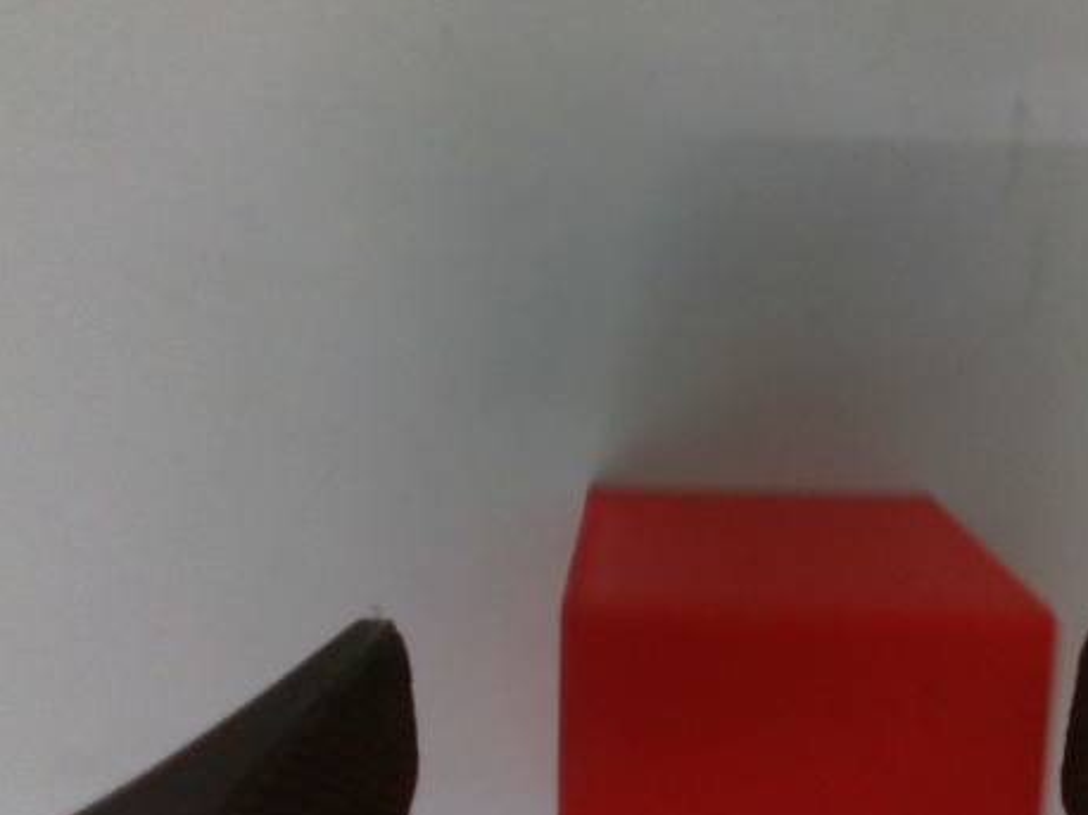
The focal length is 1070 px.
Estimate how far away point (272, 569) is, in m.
0.148
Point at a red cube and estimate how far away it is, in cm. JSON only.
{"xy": [801, 661], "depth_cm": 10.6}
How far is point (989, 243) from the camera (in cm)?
14.5
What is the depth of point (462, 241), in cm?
14.3
